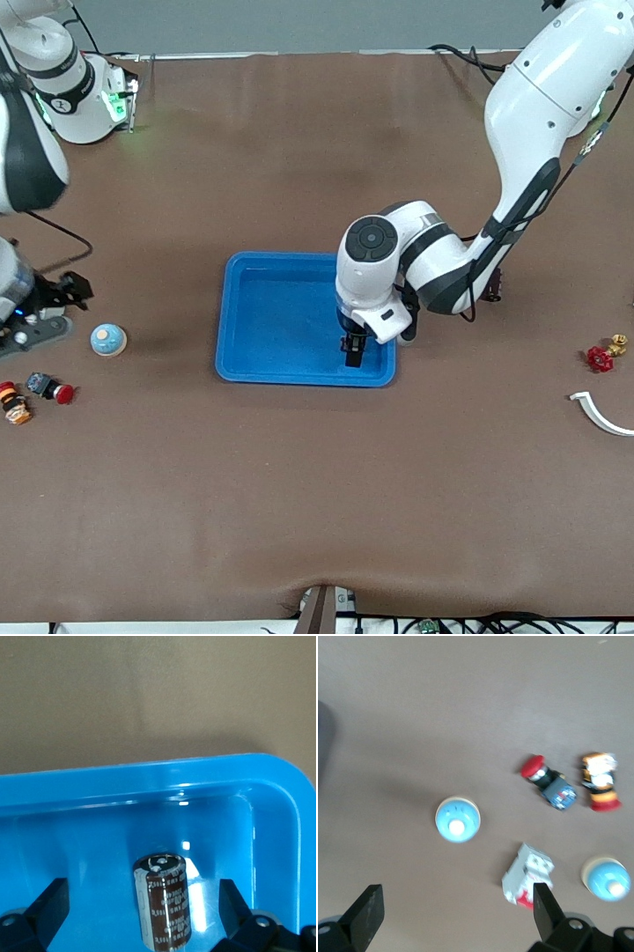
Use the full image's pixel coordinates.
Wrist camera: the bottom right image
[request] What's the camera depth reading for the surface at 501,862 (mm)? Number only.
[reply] 392
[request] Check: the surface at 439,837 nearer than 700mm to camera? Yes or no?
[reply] Yes.
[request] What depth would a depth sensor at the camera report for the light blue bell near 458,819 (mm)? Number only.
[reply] 330
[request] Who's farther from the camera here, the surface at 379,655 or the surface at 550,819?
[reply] surface at 550,819
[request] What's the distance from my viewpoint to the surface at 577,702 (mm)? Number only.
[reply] 341
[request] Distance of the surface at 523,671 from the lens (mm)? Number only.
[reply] 331
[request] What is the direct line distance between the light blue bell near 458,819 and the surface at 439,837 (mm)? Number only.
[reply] 68
